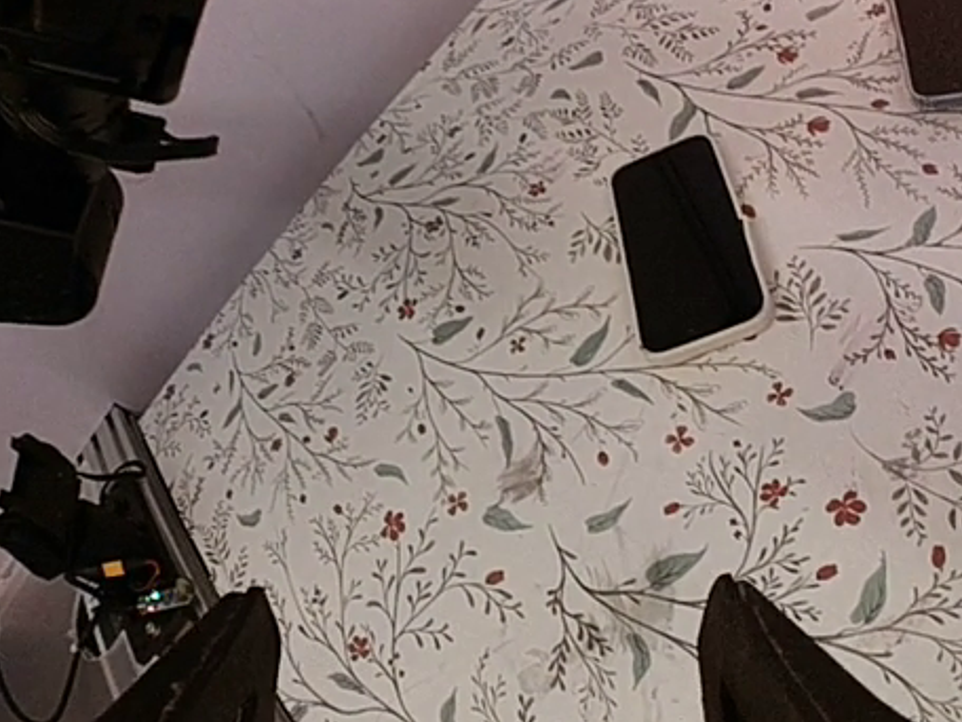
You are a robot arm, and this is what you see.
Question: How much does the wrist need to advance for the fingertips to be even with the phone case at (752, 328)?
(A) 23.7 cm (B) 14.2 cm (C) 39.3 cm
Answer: A

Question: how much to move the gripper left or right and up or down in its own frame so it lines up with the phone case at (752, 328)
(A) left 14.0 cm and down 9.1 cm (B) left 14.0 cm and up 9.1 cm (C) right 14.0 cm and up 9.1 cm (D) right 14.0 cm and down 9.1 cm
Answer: D

